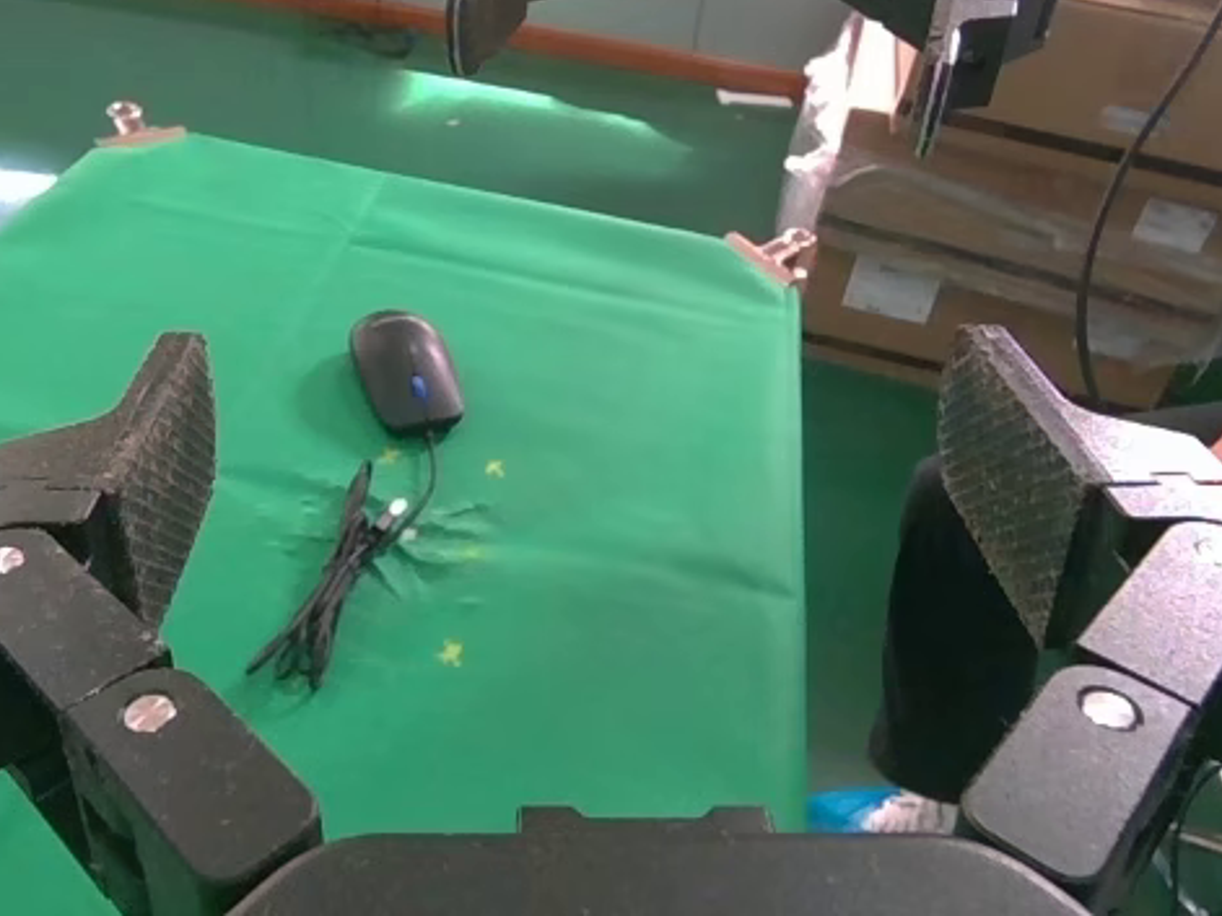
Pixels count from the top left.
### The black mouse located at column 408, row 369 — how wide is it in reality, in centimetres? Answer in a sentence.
The width across the black mouse located at column 408, row 369 works out to 5.5 centimetres.

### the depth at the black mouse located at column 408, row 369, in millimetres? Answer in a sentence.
The camera sees the black mouse located at column 408, row 369 at a depth of 689 millimetres.

